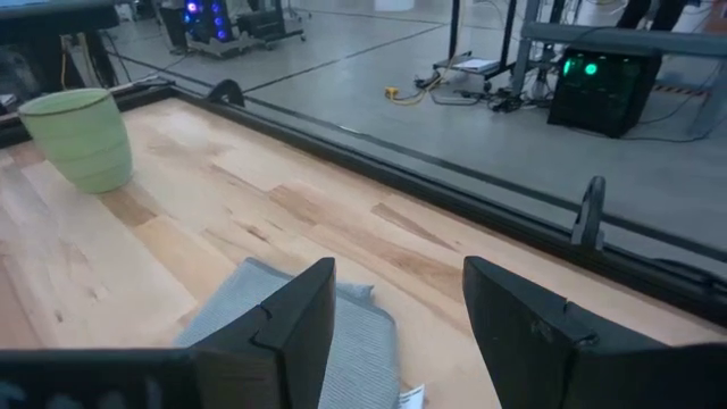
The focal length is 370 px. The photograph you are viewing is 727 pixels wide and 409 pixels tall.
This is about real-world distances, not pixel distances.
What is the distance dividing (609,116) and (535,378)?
2657 mm

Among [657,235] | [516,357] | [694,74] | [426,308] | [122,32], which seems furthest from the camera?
[122,32]

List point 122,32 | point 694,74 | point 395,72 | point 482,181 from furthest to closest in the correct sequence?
point 122,32
point 395,72
point 694,74
point 482,181

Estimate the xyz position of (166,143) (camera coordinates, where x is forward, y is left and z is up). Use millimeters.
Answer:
(545, 295, 92)

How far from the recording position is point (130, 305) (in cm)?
29.9

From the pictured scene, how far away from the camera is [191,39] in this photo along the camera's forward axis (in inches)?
174.21

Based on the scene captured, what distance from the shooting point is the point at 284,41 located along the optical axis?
15.798ft

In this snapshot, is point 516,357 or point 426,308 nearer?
point 516,357

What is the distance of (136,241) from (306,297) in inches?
14.11

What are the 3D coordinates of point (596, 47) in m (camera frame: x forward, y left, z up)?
(2.126, -1.351, 0.924)

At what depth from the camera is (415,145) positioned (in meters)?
2.306

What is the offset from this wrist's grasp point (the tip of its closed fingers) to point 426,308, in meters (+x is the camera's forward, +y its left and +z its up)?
(0.173, -0.037, -0.060)

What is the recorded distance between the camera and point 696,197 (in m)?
1.716

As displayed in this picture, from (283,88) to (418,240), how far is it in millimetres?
3289

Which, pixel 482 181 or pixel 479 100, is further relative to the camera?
pixel 479 100

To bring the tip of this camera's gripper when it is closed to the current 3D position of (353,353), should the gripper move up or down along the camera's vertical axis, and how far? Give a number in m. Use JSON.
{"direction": "down", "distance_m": 0.078}

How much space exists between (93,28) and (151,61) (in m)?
4.187

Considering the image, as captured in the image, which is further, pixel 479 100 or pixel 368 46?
pixel 368 46

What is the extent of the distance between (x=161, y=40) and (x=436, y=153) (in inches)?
190.06

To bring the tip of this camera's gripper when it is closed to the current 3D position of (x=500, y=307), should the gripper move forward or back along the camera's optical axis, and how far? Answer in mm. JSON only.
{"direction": "back", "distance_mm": 27}

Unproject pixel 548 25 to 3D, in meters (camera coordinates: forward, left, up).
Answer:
(2.351, -1.178, 1.159)

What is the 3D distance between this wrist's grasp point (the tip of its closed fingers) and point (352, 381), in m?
0.148

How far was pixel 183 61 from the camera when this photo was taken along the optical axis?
14.262ft

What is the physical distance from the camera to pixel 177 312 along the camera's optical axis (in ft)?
0.951

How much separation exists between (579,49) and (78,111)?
254.1 centimetres

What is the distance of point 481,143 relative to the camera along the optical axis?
2284 mm

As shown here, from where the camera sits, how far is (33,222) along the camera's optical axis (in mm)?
400
